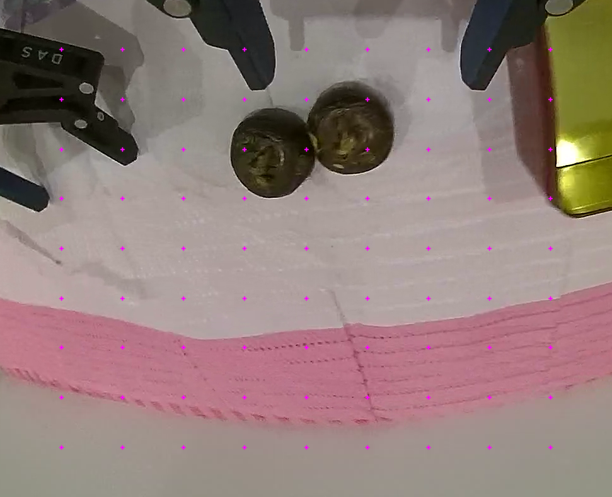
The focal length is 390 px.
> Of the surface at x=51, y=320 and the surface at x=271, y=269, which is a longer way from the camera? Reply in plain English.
The surface at x=51, y=320 is more distant.
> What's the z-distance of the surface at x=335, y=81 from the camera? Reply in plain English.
I'd estimate 16.8 cm.
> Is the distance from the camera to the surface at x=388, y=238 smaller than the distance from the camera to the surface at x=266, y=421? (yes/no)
Yes
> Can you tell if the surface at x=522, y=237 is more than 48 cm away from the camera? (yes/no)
No
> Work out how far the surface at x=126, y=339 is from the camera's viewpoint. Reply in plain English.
The camera is 34.2 cm from the surface at x=126, y=339.
